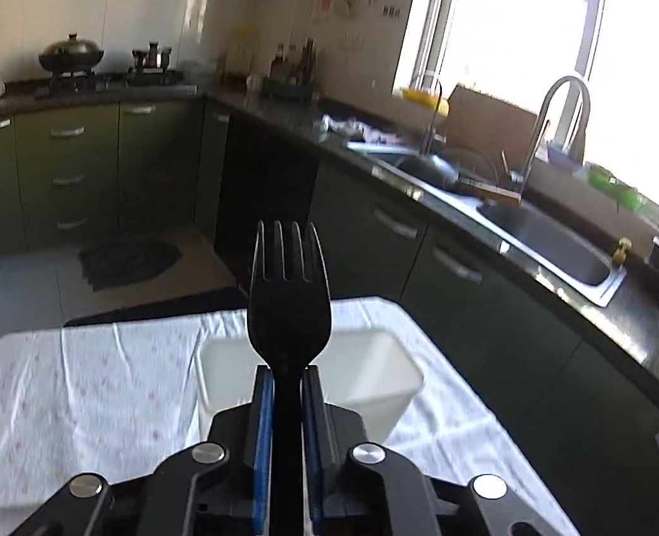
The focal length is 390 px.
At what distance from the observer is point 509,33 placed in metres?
1.163

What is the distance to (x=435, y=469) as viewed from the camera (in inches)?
14.22

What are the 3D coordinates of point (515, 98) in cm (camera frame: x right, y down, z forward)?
(69.6, -62.1, 122.7)

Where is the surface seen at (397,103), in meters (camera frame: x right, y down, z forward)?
(0.296, -0.680, 1.513)

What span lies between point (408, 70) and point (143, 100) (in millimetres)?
1137

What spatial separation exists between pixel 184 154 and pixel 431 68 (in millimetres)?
1187

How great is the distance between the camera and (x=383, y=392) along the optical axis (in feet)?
0.790

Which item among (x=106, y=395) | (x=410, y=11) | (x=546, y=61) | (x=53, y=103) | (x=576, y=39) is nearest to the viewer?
(x=106, y=395)

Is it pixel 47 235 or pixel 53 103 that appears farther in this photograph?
pixel 47 235

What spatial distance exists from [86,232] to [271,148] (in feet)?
3.383

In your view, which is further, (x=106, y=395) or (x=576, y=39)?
(x=576, y=39)

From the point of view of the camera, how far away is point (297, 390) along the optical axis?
0.374 feet

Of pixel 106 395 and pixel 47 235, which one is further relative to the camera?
pixel 47 235

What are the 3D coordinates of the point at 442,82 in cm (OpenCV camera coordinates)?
(48.8, -77.0, 145.6)

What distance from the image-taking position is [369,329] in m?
0.282

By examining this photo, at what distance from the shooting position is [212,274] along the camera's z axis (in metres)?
1.761

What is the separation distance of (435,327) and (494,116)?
795 mm

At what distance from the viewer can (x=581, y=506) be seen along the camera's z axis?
1.857 ft

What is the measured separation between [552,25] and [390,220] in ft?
3.320

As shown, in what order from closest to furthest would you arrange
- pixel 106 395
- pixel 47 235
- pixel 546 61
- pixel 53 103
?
pixel 106 395, pixel 546 61, pixel 53 103, pixel 47 235

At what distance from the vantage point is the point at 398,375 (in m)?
0.256

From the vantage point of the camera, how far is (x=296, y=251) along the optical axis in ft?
0.470

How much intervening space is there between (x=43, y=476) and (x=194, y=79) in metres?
2.146
